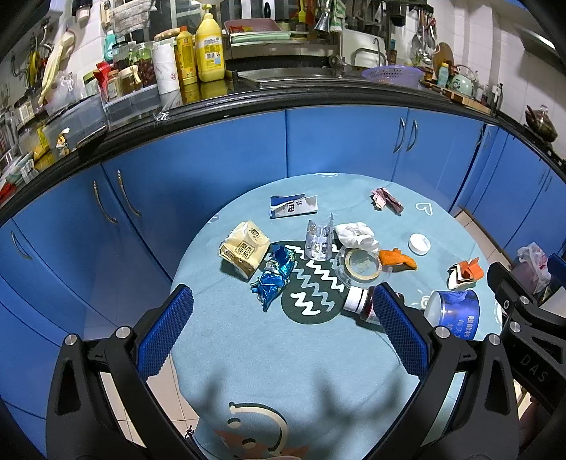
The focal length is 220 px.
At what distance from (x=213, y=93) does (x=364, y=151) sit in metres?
0.396

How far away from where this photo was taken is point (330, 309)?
0.260 meters

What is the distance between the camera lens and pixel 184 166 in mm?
376

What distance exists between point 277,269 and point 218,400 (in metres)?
0.183

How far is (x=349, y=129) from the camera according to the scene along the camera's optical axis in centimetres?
45.9

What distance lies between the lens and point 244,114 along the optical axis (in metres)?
0.360

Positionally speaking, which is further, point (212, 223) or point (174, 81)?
point (174, 81)

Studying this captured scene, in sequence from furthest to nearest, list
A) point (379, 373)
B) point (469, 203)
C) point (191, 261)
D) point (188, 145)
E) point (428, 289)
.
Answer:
point (469, 203), point (188, 145), point (191, 261), point (428, 289), point (379, 373)

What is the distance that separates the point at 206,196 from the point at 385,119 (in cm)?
47.8

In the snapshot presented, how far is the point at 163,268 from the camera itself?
20.83 inches

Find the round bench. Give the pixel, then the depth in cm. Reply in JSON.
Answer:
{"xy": [353, 353], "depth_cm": 21.5}

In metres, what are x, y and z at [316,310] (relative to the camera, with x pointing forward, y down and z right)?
(0.260, 0.103, 0.043)

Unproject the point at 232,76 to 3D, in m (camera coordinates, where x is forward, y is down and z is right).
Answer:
(0.486, -0.416, -0.136)

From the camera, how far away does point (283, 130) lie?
1.341ft

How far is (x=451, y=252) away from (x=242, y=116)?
456 millimetres

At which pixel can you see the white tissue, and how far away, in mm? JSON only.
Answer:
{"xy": [355, 233], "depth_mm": 300}

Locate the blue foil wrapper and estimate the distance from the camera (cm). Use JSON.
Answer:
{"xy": [272, 277], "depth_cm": 27.2}

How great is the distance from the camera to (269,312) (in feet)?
0.855

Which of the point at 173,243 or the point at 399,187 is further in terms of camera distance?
the point at 173,243

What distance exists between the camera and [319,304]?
26.5cm
